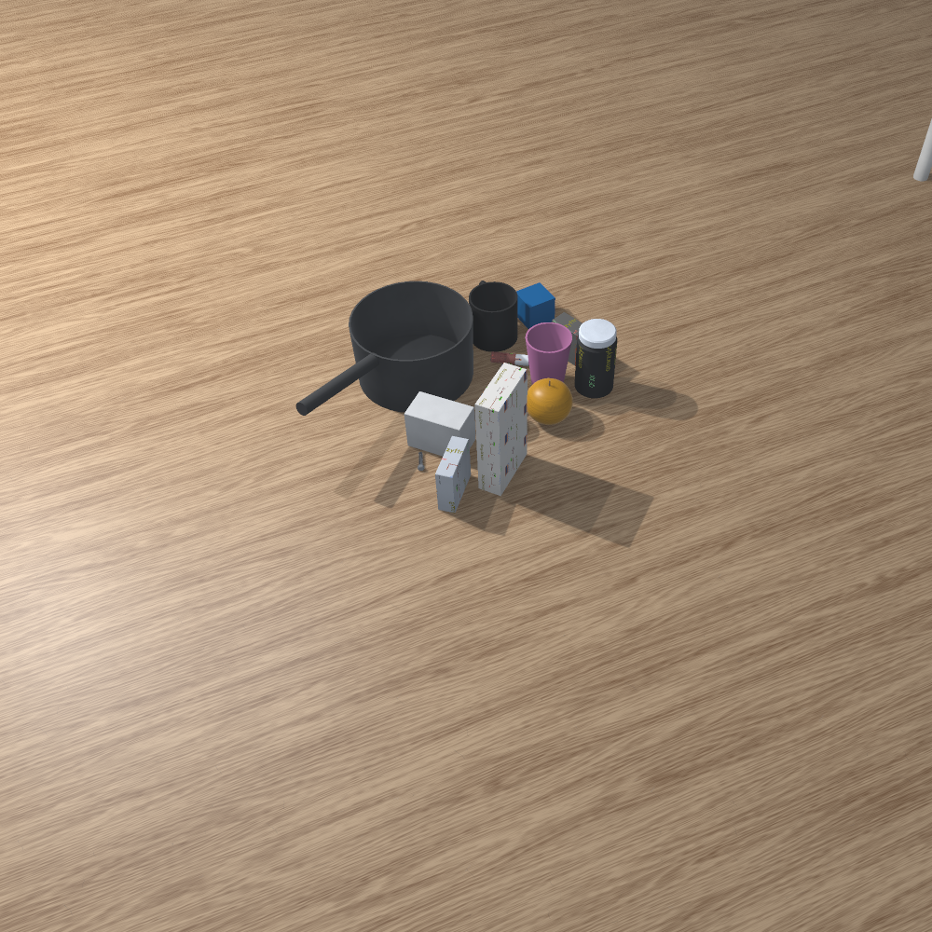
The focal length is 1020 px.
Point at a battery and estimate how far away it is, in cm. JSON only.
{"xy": [509, 358], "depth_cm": 171.3}
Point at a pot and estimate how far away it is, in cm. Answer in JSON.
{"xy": [406, 335], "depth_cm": 178.0}
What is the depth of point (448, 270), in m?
1.91
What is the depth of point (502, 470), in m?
1.50
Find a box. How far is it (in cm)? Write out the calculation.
Position in the image: (453, 474)
Edge pixels: (438, 509), (467, 439)
Size in the image = √((467 − 438)² + (509 − 439)²) = 76 px
True size ≈ 11.1 cm
Distance = focal length × true size ÷ size in the image = 1020 × 11.1 ÷ 76 = 149.0 cm
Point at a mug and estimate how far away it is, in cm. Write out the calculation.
Position in the image: (494, 323)
Edge pixels: (493, 281), (493, 350)
Size in the image = 350 − 281 = 69 px
True size ≈ 11.9 cm
Distance = focal length × true size ÷ size in the image = 1020 × 11.9 ÷ 69 = 175.9 cm
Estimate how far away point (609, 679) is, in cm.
131.3
